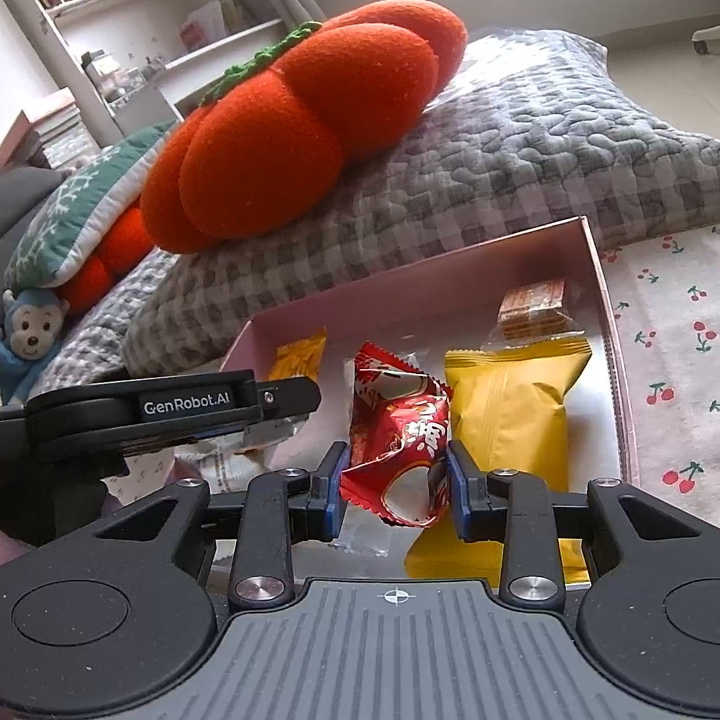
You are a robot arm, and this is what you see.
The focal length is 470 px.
Is a gripper opening of 0.05 m too small to fit around the red candy wrapper? Yes or no? -> no
If the red candy wrapper stays put, which way does the yellow pouch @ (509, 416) go to reach it, right or left? -> left
